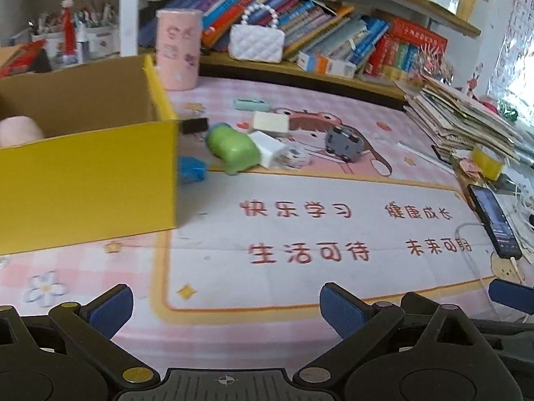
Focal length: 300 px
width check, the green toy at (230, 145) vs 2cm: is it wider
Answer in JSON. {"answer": true}
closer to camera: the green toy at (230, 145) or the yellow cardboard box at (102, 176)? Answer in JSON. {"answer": "yellow cardboard box"}
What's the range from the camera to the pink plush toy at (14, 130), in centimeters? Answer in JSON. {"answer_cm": 28.5}
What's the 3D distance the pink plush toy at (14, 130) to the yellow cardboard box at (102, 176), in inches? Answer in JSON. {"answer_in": 6.9}
